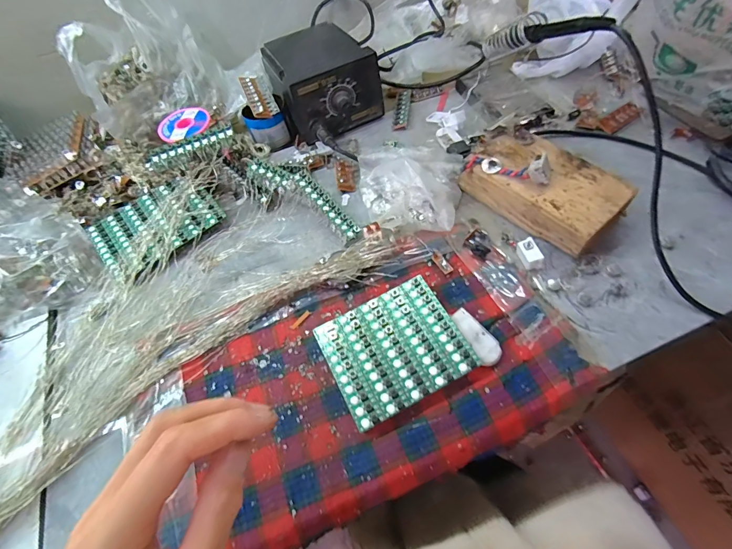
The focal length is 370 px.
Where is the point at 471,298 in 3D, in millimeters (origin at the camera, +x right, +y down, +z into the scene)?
(97, 22, 338)

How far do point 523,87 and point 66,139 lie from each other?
23.45 inches

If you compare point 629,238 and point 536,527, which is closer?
point 536,527

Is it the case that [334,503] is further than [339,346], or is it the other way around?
[339,346]

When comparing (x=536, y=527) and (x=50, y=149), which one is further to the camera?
(x=50, y=149)

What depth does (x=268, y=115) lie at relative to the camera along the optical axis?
0.451m

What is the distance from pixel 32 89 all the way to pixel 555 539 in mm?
812

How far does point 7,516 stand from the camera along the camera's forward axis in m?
0.278

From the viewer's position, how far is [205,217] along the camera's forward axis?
0.412m

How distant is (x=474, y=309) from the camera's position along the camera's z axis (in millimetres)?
333

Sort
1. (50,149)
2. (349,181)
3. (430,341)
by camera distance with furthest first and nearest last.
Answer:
(50,149) > (349,181) > (430,341)

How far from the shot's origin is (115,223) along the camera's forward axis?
1.361ft

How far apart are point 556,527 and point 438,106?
47.9 cm

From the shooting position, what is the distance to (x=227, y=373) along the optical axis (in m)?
0.328

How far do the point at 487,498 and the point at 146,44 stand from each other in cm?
63.6

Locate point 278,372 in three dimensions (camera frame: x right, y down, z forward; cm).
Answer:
(-7.7, 8.6, 32.2)

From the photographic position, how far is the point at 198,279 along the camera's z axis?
0.372m

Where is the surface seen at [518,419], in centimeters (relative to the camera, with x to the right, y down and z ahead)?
(11.9, 11.3, 28.5)

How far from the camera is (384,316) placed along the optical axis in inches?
12.71

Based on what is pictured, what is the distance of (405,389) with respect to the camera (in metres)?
0.289

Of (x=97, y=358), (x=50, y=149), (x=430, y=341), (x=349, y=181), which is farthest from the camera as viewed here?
(x=50, y=149)

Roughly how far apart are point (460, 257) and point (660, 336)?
17.5 cm

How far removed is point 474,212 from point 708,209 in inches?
8.93
